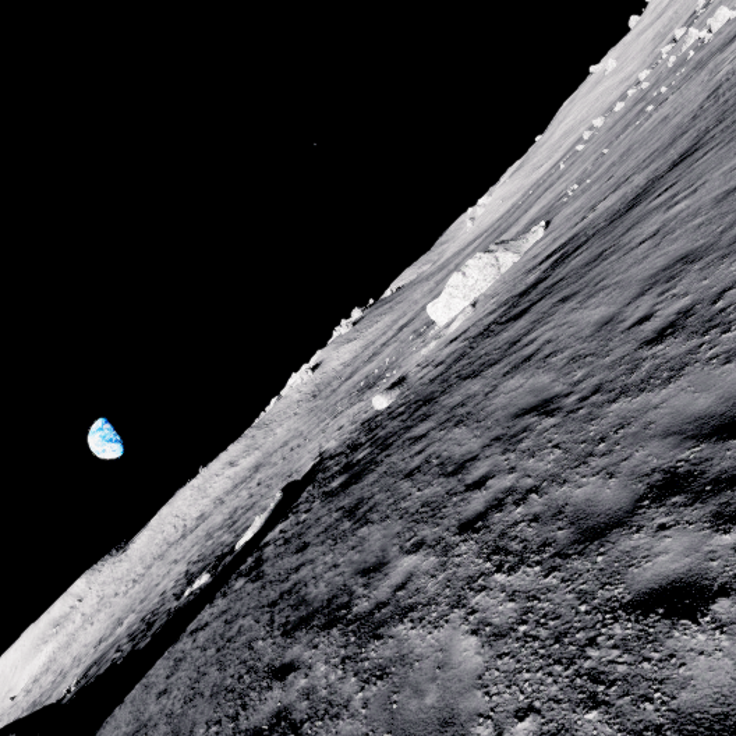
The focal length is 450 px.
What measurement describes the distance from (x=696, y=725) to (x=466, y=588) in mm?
2852

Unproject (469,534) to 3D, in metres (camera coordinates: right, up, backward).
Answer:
(1.42, -2.32, -6.30)

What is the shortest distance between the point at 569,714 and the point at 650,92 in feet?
194

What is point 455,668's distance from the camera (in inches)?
175

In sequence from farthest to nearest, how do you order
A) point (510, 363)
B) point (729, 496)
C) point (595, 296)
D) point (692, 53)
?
1. point (692, 53)
2. point (510, 363)
3. point (595, 296)
4. point (729, 496)

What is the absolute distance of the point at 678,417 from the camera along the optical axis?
4.98 meters

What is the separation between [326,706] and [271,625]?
402 cm

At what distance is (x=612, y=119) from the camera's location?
186ft

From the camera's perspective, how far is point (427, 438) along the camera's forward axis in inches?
471

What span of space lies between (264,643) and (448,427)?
6132 mm

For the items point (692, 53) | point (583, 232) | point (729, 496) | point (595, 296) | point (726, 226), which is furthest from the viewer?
point (692, 53)

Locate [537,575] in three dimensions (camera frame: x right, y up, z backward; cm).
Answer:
(174, -213, -464)

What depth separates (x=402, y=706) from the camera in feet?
14.9

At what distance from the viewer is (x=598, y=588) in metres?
3.93

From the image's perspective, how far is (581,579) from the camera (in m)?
4.16

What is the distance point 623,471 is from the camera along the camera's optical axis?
4924 millimetres

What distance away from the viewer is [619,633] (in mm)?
3458

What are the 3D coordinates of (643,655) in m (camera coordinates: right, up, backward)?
(1.94, -2.02, -3.19)

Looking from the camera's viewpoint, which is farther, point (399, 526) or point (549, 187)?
point (549, 187)

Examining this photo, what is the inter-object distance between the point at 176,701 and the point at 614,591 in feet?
31.4

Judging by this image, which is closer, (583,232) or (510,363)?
(510,363)

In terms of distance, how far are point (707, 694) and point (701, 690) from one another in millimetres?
38

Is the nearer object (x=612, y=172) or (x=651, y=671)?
(x=651, y=671)
